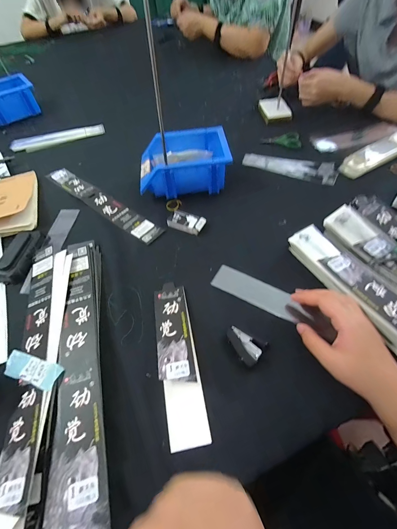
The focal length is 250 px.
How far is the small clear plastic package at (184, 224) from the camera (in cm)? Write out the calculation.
Edge pixels: (168, 217), (203, 228)
Real size ≈ 6.9 cm
Apparent size = sqrt((203 - 168)^2 + (228 - 217)^2) = 37 px
Distance = focal length * real size / apparent size = 250 * 6.9 / 37 = 46.6 cm
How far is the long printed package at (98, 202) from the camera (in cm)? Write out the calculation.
Edge pixels: (50, 172), (156, 239)
Real size ≈ 26.3 cm
Apparent size = sqrt((156 - 50)^2 + (239 - 172)^2) = 125 px
Distance = focal length * real size / apparent size = 250 * 26.3 / 125 = 52.6 cm
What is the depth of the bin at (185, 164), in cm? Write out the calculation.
Edge pixels: (140, 160), (233, 160)
Real size ≈ 19.2 cm
Apparent size = 233 - 140 = 93 px
Distance = focal length * real size / apparent size = 250 * 19.2 / 93 = 51.6 cm
